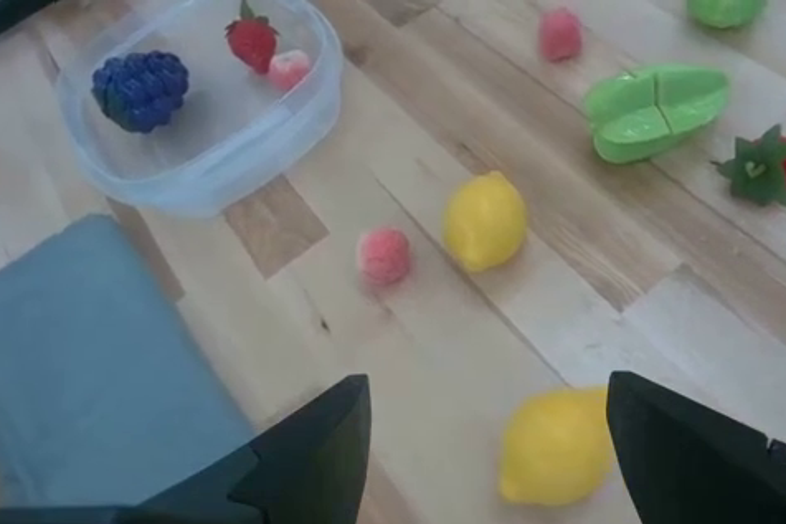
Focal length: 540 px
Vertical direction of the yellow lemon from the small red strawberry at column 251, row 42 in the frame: down
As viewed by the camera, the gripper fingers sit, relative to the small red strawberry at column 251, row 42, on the right.
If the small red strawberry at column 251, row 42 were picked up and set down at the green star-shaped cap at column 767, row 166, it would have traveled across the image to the right.
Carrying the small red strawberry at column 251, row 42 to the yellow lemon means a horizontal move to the right in the frame.
